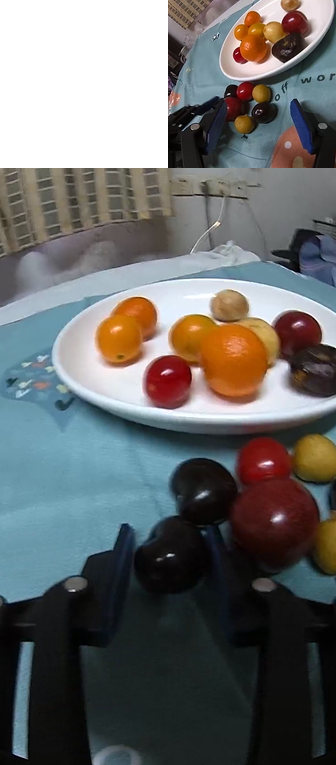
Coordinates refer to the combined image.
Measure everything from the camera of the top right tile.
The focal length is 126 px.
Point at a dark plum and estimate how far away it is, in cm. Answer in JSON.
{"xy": [289, 46], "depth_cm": 15.2}
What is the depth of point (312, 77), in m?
0.142
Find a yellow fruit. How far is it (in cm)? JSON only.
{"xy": [244, 124], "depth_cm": 15.1}
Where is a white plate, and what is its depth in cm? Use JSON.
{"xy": [320, 3], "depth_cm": 18.0}
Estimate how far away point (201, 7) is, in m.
1.024
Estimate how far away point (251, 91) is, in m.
0.186
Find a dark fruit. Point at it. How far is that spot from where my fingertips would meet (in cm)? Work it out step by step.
Where the fingertips would meet: at (260, 104), depth ≈ 12.9 cm
Dark fruit: at (264, 112), depth ≈ 14.3 cm
Ahead = object depth - fingertip depth = 14.3 - 12.9 = 1.4 cm
Right of the fingertips ≈ 0.4 cm
Down from the fingertips ≈ 1.4 cm
Total distance = sqrt(ahead^2 + right^2 + down^2) = sqrt(1.4^2 + 0.4^2 + 1.4^2) = 2.0 cm
